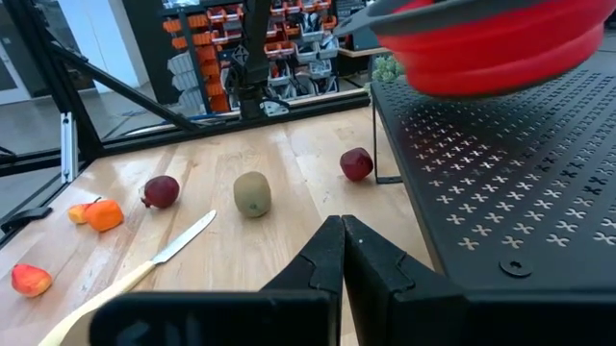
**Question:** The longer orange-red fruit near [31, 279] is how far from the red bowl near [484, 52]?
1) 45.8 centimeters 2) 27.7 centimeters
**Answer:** 1)

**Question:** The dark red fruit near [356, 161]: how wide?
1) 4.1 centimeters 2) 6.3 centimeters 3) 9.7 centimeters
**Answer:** 1)

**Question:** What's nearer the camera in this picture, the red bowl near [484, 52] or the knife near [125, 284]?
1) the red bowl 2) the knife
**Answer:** 1)

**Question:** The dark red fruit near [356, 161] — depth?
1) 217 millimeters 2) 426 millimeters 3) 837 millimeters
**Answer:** 2)

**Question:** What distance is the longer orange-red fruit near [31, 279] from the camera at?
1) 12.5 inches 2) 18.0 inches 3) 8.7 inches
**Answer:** 1)

